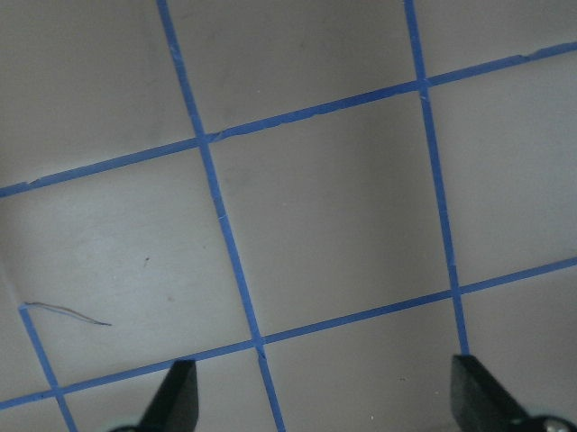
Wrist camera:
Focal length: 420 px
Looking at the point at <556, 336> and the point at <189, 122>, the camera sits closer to the point at <189, 122>.
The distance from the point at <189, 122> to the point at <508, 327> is 44.2 cm.
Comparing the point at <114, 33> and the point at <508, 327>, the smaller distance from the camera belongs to the point at <114, 33>.
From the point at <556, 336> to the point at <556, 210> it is 16.0 cm.
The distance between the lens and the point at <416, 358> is 51.1 cm.
